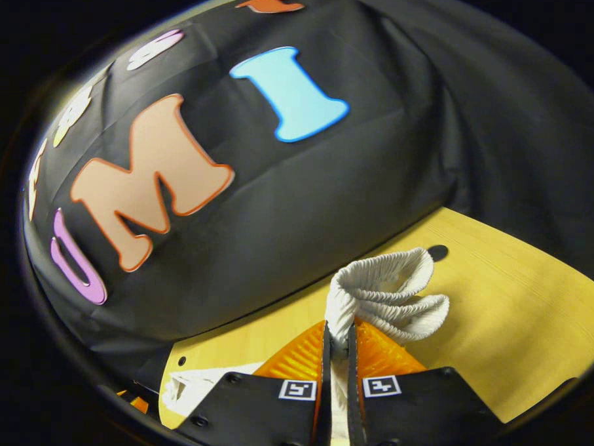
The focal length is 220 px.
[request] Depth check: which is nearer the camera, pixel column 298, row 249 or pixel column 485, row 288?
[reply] Pixel column 485, row 288
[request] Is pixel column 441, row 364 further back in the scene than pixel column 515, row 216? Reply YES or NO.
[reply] NO
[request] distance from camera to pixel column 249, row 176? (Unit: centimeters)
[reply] 42.7 centimetres
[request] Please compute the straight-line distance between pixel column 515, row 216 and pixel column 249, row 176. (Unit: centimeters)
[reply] 80.4 centimetres
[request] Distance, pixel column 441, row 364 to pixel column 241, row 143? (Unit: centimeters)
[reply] 55.4 centimetres
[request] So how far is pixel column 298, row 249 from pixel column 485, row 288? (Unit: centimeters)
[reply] 38.5 centimetres
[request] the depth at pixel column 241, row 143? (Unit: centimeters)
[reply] 40.7 centimetres
